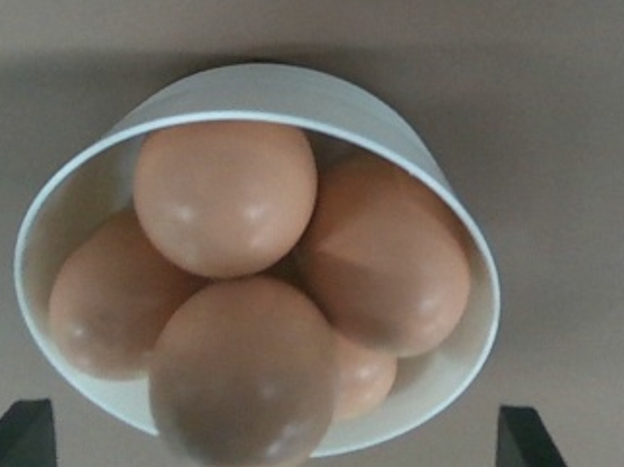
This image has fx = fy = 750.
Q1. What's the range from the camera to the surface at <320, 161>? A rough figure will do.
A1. 7 inches

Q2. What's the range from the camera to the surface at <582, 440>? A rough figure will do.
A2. 11 inches

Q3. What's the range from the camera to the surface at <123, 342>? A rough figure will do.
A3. 7 inches

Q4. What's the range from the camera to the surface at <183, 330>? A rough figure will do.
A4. 7 inches

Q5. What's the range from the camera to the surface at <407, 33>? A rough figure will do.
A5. 7 inches

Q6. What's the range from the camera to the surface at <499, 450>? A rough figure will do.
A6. 6 inches

